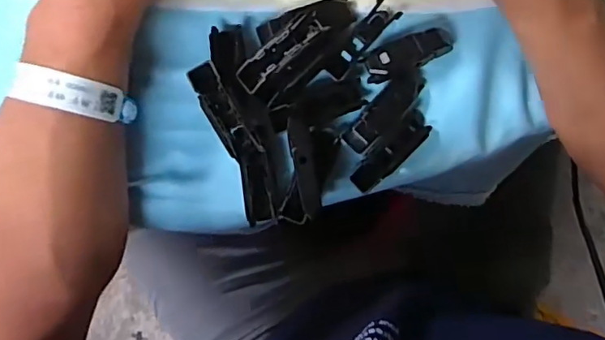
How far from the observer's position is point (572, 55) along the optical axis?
31.2 centimetres

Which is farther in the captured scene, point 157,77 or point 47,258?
point 157,77

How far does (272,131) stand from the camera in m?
0.367

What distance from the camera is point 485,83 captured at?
366mm

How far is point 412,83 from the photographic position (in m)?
0.361

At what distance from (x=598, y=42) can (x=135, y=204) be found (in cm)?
31.7

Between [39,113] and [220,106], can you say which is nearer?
[39,113]

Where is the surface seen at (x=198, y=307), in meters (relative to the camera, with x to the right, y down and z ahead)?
(-0.119, 0.159, 0.653)

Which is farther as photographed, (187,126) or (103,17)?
(187,126)

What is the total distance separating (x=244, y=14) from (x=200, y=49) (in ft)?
0.127

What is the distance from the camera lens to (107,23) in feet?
1.021

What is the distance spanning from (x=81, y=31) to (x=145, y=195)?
4.57 inches

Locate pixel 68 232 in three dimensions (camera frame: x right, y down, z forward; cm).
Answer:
(-13.3, 3.5, 32.7)

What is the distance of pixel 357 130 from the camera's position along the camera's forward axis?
35.9cm

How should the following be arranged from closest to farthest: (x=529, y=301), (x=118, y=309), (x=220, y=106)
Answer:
1. (x=220, y=106)
2. (x=529, y=301)
3. (x=118, y=309)

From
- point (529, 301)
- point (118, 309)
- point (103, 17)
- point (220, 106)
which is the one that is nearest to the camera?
point (103, 17)

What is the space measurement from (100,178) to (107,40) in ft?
0.275

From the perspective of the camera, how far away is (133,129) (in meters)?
0.370

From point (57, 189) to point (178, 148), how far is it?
0.080 meters

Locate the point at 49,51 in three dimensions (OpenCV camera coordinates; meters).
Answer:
(-0.142, -0.068, 0.316)

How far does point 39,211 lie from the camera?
12.55 inches

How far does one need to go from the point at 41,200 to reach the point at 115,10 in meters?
0.114

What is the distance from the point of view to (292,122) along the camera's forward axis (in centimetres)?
34.2
